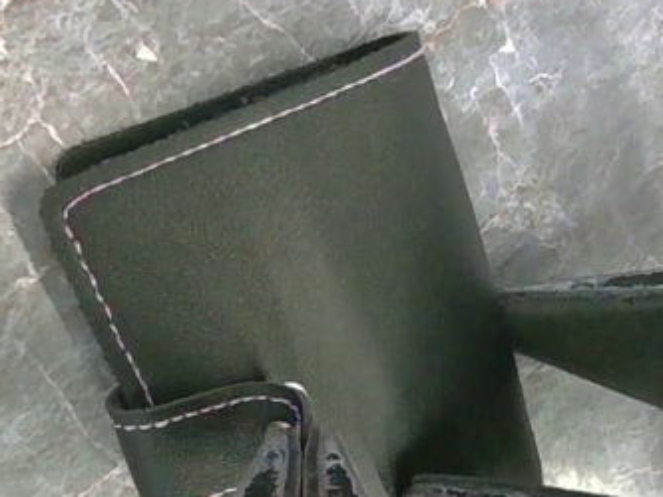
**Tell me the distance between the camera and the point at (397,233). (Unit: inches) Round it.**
7

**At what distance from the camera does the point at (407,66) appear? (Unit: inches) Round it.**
7

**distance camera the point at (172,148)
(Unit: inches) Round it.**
6

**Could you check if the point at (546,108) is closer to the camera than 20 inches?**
yes

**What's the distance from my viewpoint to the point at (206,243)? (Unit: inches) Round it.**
6

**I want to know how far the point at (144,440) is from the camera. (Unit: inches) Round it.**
6

